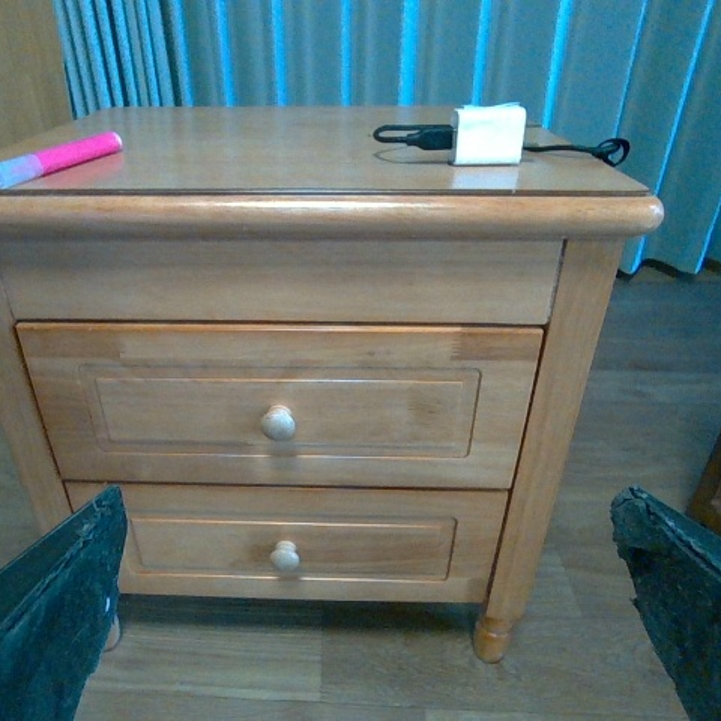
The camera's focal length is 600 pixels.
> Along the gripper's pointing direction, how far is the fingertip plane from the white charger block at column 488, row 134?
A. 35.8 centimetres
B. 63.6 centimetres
A. 35.8 centimetres
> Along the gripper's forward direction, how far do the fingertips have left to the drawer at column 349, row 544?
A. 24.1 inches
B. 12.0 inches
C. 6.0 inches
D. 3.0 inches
B. 12.0 inches
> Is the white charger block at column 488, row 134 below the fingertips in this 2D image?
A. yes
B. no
B. no
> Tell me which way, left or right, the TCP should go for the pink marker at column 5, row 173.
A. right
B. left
B. left
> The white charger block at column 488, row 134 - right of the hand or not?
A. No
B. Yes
B. Yes
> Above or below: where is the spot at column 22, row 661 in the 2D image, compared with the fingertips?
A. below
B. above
A. below
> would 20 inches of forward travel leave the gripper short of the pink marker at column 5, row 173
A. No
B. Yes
A. No
